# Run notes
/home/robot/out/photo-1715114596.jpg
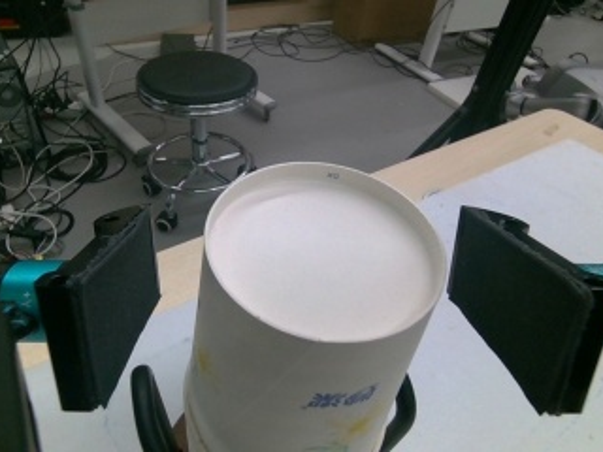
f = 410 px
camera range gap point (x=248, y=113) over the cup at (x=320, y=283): 6 ft
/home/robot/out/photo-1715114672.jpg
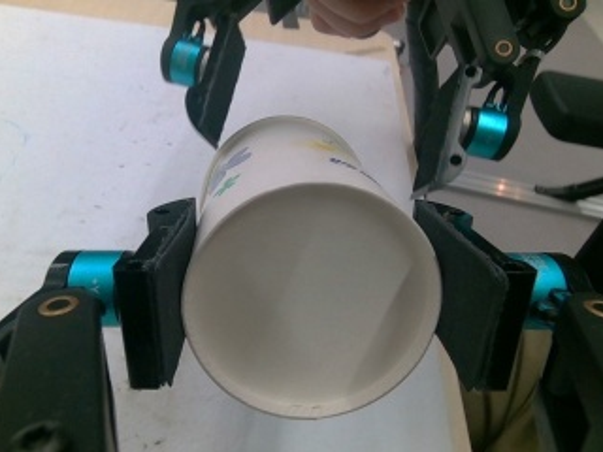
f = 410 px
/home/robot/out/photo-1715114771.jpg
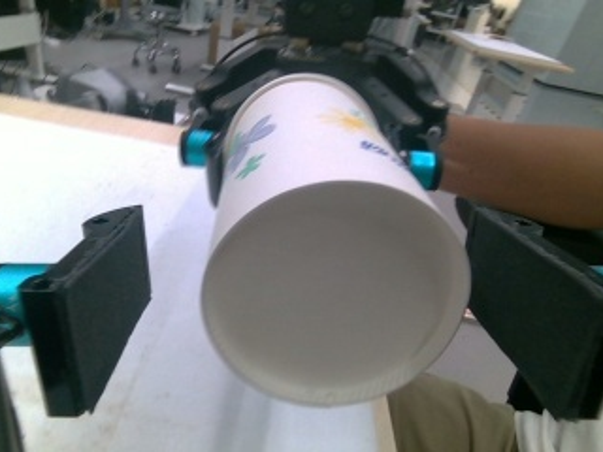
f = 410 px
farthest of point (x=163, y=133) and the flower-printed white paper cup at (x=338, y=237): point (x=163, y=133)
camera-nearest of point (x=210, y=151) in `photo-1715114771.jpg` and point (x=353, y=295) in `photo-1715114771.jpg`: point (x=353, y=295) in `photo-1715114771.jpg`
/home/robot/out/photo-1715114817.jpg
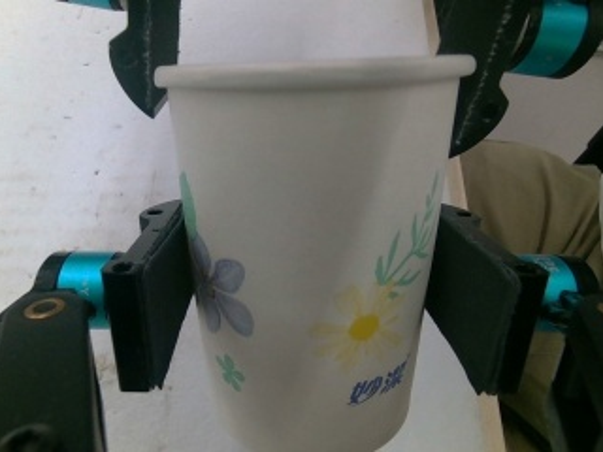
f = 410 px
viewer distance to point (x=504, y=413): 1 ft
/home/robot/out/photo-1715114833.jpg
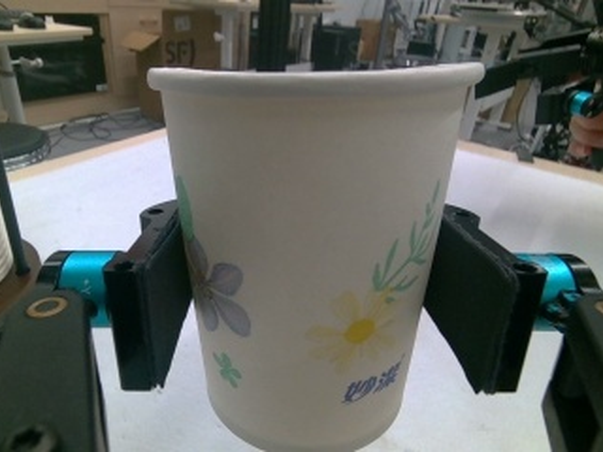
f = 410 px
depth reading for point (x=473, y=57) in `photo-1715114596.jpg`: 8 ft
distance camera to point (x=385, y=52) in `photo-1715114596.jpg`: 8 ft
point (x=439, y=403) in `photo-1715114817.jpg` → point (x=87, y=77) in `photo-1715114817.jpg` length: 1 ft
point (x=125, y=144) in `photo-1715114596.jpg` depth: 5 ft
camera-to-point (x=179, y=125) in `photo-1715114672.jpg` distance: 1 ft
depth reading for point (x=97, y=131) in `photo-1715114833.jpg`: 8 ft
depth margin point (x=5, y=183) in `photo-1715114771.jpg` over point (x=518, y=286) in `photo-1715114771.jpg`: 1 ft
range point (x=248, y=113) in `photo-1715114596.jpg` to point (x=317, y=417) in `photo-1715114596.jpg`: 6 ft
